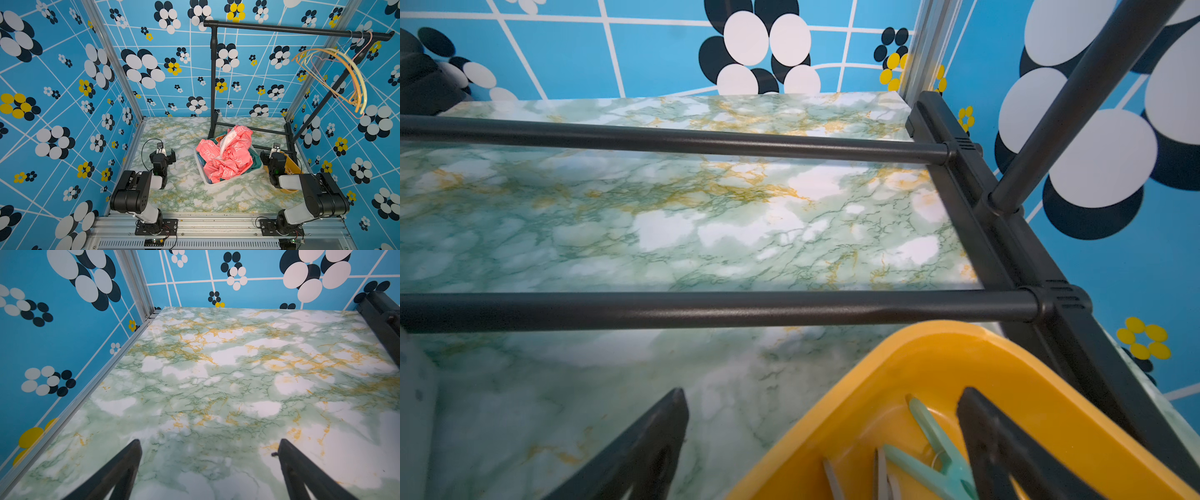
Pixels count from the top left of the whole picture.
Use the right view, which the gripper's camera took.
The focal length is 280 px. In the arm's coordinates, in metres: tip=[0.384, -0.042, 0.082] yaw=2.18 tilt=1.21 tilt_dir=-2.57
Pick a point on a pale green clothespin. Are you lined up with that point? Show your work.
Pale green clothespin: at (937, 450)
Going straight down, the gripper lands at: (828, 411)
Gap right in the picture ≈ 0.065 m
Gap up in the picture ≈ -0.001 m
Picture right, in the arm's axes = (cos(yaw), sin(yaw)) = (cos(2.18), sin(2.18)) = (-0.572, 0.820)
Picture up, in the arm's axes = (-sin(yaw), cos(yaw)) = (-0.820, -0.572)
Move = gap right × picture right + gap up × picture up = 0.065 × (-0.572, 0.820) + (-0.001) × (-0.820, -0.572) = (-0.036, 0.054) m
Target = tip + move = (0.384, -0.042) + (-0.036, 0.054) = (0.348, 0.012) m
Distance to move = √((-0.036)² + 0.054²) = 0.065 m
Lined up (within 0.02 m)? 0.065 ≥ 0.02, so no
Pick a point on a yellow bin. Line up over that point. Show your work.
Yellow bin: at (940, 341)
Going straight down, the gripper lands at: (828, 411)
Gap right in the picture ≈ 0.053 m
Gap up in the picture ≈ 0.030 m
Picture right, in the arm's axes = (cos(yaw), sin(yaw)) = (cos(2.18), sin(2.18)) = (-0.572, 0.820)
Picture up, in the arm's axes = (-sin(yaw), cos(yaw)) = (-0.820, -0.572)
Move = gap right × picture right + gap up × picture up = 0.053 × (-0.572, 0.820) + 0.030 × (-0.820, -0.572) = (-0.055, 0.026) m
Target = tip + move = (0.384, -0.042) + (-0.055, 0.026) = (0.329, -0.016) m
Distance to move = √((-0.055)² + 0.026²) = 0.061 m
Lined up to begin with (within 0.02 m)? 0.061 ≥ 0.02, so no
